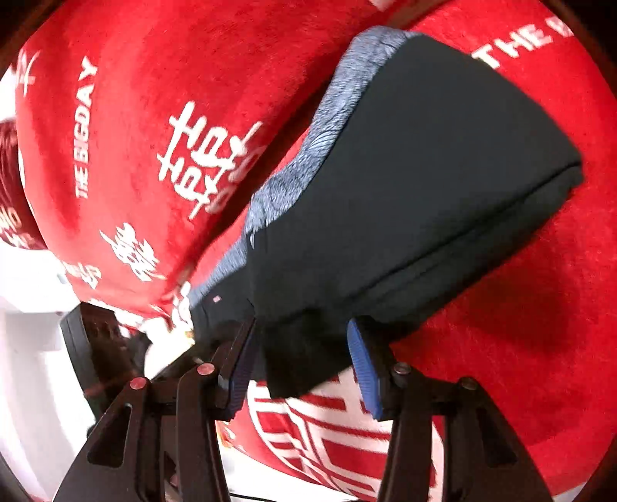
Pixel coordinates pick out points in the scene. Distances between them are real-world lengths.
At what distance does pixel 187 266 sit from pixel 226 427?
0.375 m

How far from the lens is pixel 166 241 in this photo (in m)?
0.403

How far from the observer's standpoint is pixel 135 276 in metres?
0.531

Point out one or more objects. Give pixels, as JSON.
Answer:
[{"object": "red cover", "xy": [540, 294]}]

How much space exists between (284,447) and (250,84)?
1.432 ft

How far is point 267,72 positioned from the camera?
17.1cm

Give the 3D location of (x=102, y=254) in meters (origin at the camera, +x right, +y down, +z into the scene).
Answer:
(-0.546, -0.023, 0.477)

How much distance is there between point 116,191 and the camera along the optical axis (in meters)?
0.305

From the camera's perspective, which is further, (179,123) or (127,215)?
(127,215)

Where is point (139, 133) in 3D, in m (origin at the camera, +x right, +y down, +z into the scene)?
(-0.212, -0.167, 0.219)

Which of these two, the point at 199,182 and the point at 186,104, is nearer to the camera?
the point at 186,104

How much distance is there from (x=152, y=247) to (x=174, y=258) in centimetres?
5.7

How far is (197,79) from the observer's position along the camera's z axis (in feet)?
0.560

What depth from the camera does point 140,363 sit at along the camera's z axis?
93.7 cm

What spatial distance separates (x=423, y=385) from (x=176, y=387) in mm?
84

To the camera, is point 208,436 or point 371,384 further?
point 371,384

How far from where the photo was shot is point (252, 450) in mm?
323

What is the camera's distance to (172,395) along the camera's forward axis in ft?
0.206
